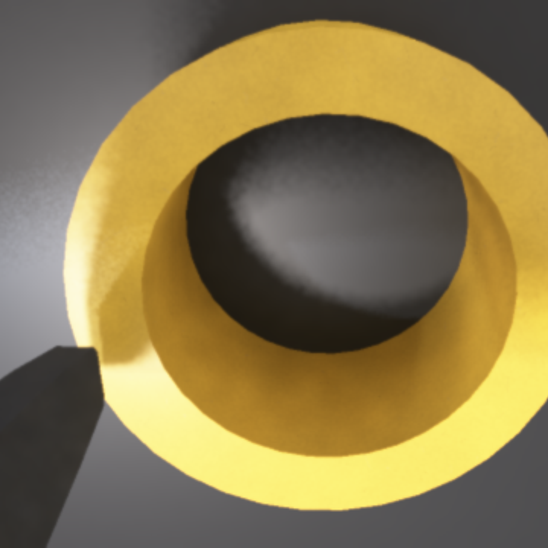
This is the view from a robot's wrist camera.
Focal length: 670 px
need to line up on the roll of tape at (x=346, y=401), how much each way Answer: 2 mm left; 29 mm down
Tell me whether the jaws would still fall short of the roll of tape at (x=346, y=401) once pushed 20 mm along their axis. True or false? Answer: True
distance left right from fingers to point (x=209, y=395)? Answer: 32 mm left
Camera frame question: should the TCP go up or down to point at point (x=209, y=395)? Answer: Down
